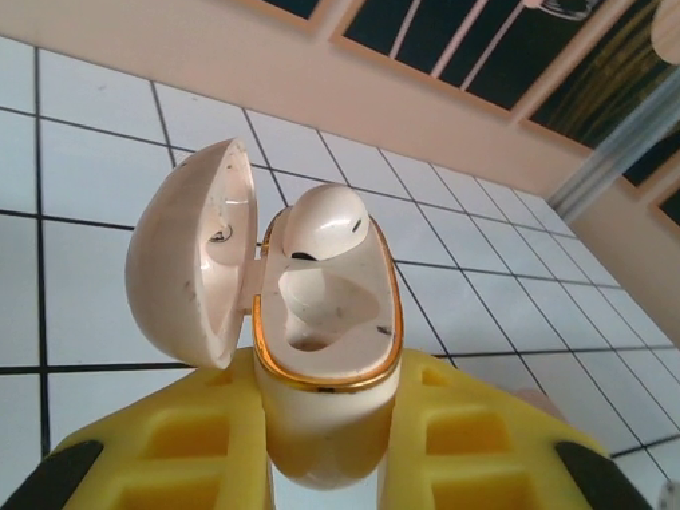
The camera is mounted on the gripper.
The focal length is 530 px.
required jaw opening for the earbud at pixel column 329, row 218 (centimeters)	1.5
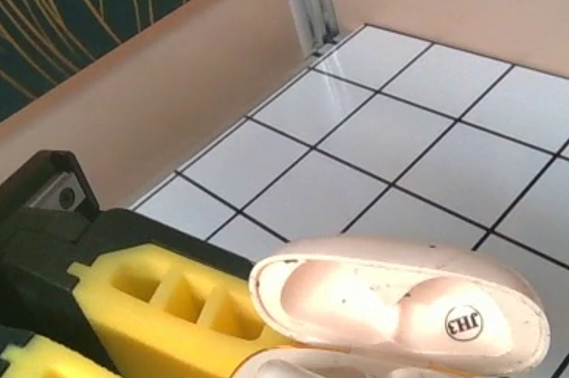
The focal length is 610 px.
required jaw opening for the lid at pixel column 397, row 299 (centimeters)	2.1
